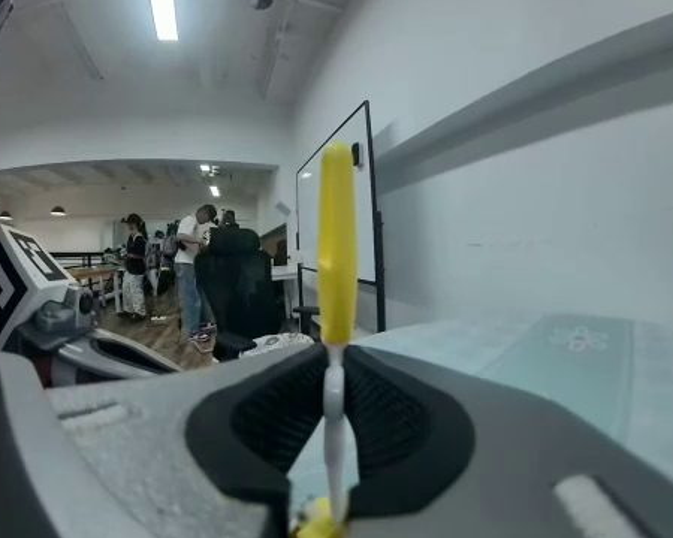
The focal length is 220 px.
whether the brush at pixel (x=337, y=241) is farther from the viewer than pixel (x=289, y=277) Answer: No.
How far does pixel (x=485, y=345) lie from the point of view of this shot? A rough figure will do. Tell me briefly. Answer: Roughly 513 mm.
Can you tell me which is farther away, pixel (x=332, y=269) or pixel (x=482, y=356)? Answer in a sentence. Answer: Pixel (x=482, y=356), it's more distant.
